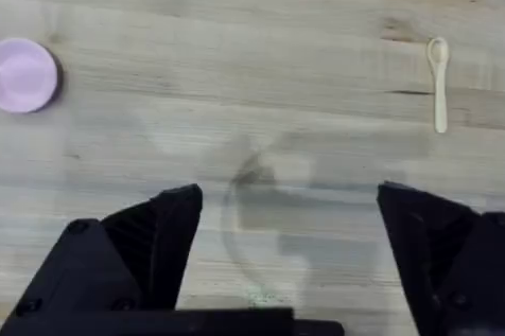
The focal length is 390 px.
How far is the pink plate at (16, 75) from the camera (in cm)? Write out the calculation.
Real span ≈ 7.9 cm
Opposite edges: (20, 38), (20, 112)
Span in pixels = 112 − 38 = 74 px
Distance from the camera = focal length × real span ÷ span in pixels = 390 × 7.9 ÷ 74 = 41.6 cm
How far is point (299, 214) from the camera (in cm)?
45.0
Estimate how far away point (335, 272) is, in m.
0.455
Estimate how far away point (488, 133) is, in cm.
46.3
